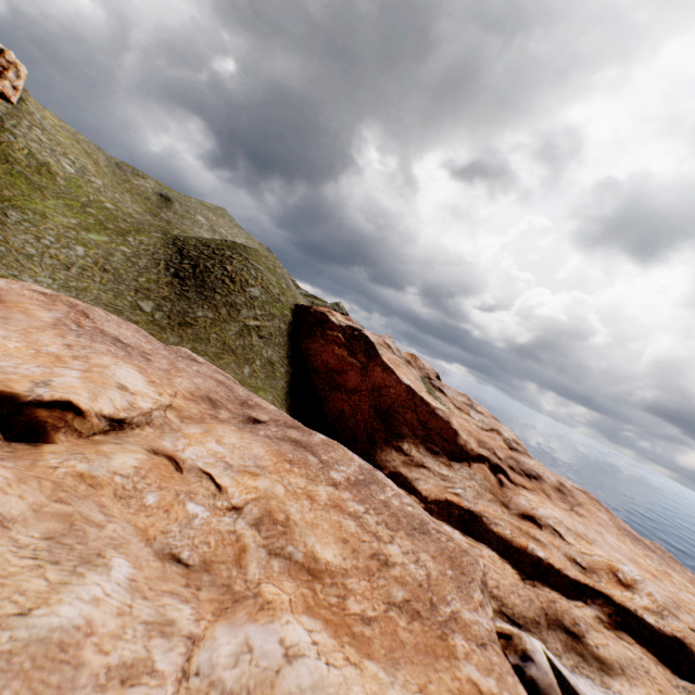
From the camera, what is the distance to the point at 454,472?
3148 centimetres

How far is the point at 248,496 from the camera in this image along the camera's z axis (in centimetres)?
1516

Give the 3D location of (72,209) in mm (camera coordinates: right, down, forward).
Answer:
(-27108, -13634, 34219)

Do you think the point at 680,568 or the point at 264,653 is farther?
the point at 680,568

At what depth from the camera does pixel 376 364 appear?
114 feet

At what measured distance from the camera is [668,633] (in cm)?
2023

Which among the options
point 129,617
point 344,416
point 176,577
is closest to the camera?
point 129,617

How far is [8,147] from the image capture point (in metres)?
34.8

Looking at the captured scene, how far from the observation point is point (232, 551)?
12469 millimetres

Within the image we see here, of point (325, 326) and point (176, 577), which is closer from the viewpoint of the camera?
point (176, 577)

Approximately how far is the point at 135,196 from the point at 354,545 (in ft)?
208

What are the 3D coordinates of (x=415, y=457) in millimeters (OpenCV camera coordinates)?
(6027, 9788, 30859)

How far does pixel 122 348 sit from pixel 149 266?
15.6 metres

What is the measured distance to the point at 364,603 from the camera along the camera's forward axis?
40.7 feet

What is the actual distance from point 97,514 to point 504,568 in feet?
77.7

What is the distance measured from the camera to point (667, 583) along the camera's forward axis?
29312 millimetres

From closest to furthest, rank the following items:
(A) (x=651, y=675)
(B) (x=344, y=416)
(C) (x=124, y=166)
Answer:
(A) (x=651, y=675) → (B) (x=344, y=416) → (C) (x=124, y=166)

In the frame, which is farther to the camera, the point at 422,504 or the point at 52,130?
the point at 52,130

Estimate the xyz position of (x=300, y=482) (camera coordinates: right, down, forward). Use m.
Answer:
(-2.33, 6.66, 17.11)

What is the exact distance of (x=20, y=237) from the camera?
26.0 meters

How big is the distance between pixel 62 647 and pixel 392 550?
1125 cm

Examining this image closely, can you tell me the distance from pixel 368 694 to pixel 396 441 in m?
22.6

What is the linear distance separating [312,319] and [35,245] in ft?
78.8
